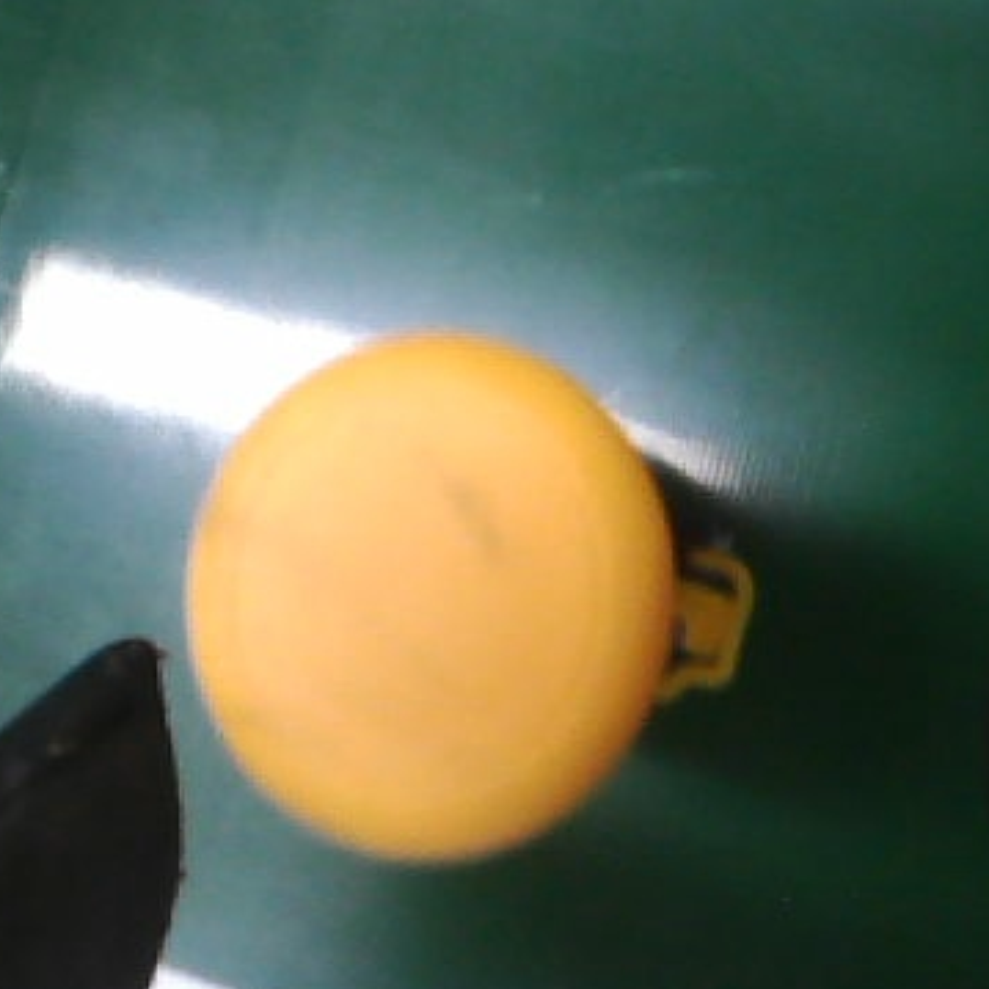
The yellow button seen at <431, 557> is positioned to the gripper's left.
